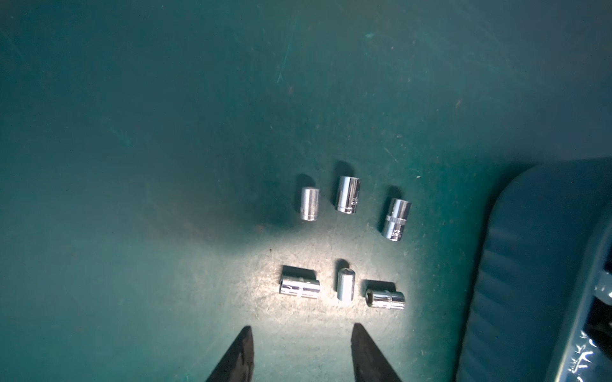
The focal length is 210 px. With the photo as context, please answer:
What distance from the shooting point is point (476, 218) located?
155mm

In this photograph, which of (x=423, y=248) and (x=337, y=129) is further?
(x=423, y=248)

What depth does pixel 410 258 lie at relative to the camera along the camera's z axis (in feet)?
0.506

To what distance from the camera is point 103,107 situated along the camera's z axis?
0.112m

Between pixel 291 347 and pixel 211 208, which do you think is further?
pixel 291 347

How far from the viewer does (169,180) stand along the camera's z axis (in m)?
0.123

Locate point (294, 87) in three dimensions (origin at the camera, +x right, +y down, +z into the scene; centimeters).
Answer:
(-0.5, -5.9, 12.2)

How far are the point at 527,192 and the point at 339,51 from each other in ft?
0.444

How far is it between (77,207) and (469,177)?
0.244 m

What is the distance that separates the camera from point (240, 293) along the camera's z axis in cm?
14.2

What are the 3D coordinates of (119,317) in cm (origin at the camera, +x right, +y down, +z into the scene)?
(-11.6, 7.0, 13.5)

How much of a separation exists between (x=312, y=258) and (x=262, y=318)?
0.053m

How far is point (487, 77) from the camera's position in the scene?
0.136 metres

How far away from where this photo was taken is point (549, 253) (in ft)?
0.353

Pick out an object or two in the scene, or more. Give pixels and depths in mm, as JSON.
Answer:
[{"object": "mat", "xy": [133, 132], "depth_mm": 116}]

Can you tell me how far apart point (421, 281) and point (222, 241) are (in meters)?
0.145

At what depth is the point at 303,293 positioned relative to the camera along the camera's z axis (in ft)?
0.450
